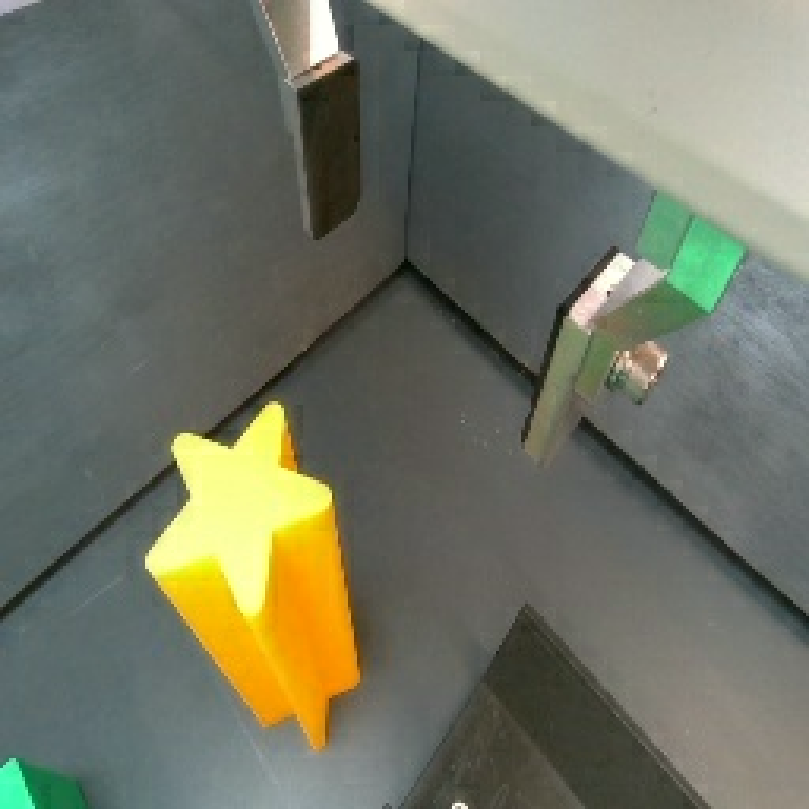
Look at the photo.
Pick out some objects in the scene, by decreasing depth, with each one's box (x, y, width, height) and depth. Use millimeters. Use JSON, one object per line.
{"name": "yellow star-shaped block", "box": [145, 404, 215, 345], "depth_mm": 138}
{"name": "green block", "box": [638, 193, 108, 123], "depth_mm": 85}

